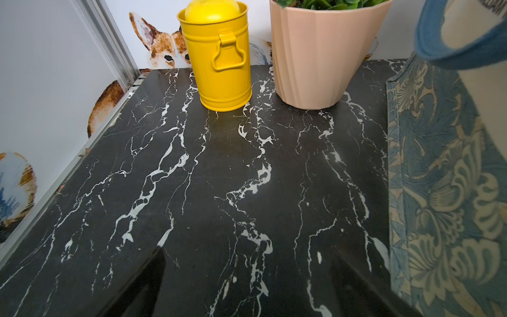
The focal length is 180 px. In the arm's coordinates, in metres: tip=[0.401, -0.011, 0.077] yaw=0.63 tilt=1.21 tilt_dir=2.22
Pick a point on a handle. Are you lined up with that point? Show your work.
Handle: at (228, 41)
Spot straight below the gripper: (252, 280)
Offset right in the picture ≈ -0.023 m
Offset up in the picture ≈ 0.208 m
Picture right, in the arm's axes = (cos(yaw), sin(yaw)) = (cos(0.63), sin(0.63)) = (0.808, 0.589)
Picture up, in the arm's axes = (-sin(yaw), cos(yaw)) = (-0.589, 0.808)
Move = offset right × picture right + offset up × picture up = -0.023 × (0.808, 0.589) + 0.208 × (-0.589, 0.808) = (-0.141, 0.155) m
Target = tip + move = (0.401, -0.011) + (-0.141, 0.155) = (0.260, 0.144) m
Distance to move = √((-0.141)² + 0.155²) = 0.210 m
Lined up (within 0.02 m)? 0.210 ≥ 0.02, so no
